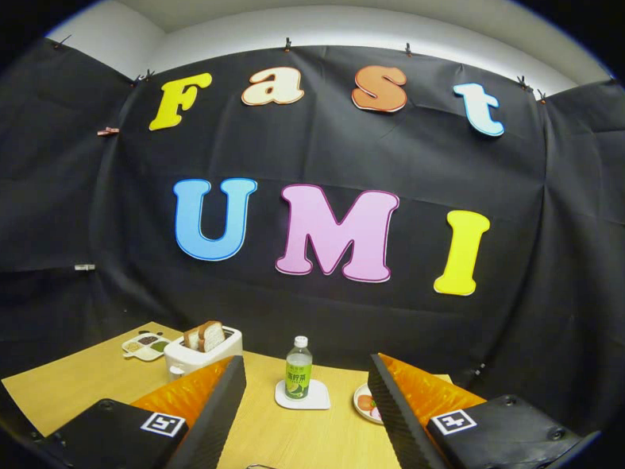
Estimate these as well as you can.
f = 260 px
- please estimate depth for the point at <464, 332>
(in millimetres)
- I'd say 721 millimetres.
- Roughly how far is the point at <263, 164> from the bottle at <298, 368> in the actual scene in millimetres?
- 693 millimetres or so.
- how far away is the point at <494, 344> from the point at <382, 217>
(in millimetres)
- Around 689 millimetres.
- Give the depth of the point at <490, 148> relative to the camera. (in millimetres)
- It's 690 millimetres away.
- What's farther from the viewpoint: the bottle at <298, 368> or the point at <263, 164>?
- The point at <263, 164> lies farther out.
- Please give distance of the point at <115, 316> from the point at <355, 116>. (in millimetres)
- approx 1385 millimetres
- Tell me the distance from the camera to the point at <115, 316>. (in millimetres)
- Its depth is about 911 millimetres.
